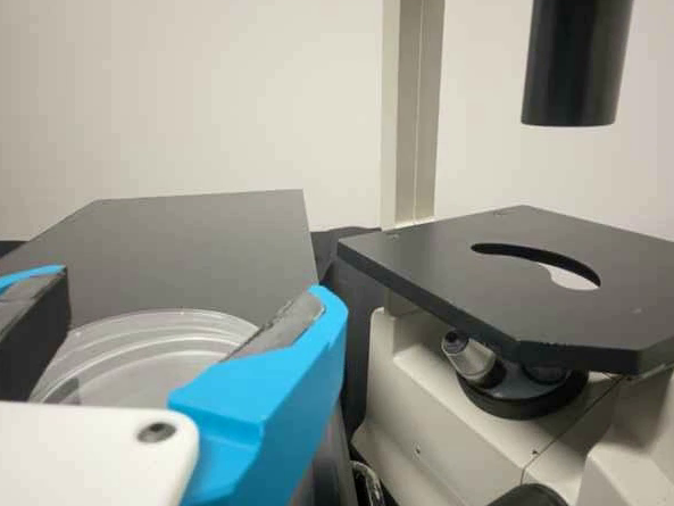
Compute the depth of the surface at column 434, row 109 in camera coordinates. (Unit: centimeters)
38.3 cm
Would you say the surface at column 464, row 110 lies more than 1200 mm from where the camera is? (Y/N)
N
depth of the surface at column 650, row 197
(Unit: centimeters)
97.8 cm
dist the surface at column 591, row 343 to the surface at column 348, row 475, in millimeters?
110 mm
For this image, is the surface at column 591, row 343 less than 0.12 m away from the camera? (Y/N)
N
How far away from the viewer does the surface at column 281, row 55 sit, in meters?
0.968 m
